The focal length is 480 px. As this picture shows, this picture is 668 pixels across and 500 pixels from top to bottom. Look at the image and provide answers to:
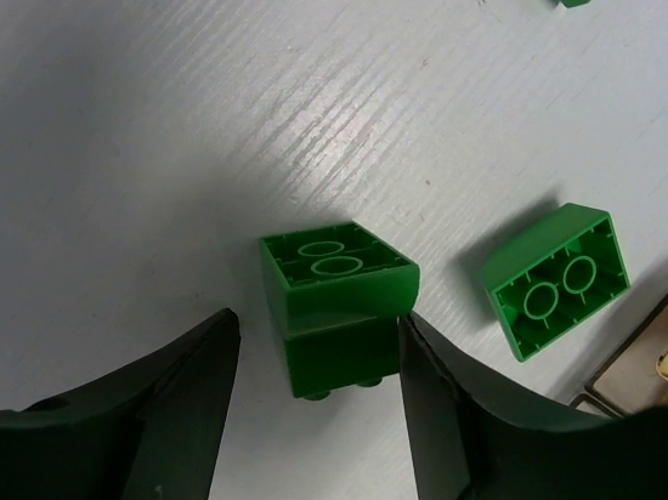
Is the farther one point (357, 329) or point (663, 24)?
point (663, 24)

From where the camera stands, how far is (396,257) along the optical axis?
0.394 ft

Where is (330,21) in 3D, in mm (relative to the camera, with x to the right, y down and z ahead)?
(-1, -65, 136)

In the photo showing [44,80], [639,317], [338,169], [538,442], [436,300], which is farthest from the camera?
[639,317]

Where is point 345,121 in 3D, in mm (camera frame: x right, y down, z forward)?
(3, -38, 144)

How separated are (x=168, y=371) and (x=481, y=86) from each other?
0.126m

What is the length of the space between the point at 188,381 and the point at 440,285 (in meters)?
0.099

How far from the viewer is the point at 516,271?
0.148m

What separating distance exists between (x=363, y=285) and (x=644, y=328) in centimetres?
15.2

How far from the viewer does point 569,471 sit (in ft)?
0.147

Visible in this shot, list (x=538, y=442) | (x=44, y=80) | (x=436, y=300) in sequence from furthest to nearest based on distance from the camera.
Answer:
(x=436, y=300)
(x=44, y=80)
(x=538, y=442)

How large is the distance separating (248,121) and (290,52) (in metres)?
0.023

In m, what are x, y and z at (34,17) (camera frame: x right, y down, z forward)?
(-0.073, -0.057, 0.117)

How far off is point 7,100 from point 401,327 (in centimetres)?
11.6

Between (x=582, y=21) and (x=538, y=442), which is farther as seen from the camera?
(x=582, y=21)

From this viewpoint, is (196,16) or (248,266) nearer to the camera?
(196,16)

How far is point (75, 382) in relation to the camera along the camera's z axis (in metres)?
0.143

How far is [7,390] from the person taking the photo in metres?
0.138

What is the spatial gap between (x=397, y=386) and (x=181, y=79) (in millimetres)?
125

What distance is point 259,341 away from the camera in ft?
0.509

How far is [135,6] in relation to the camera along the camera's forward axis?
12.2 cm

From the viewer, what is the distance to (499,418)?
64 millimetres

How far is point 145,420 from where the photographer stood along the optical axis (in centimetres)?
7.6
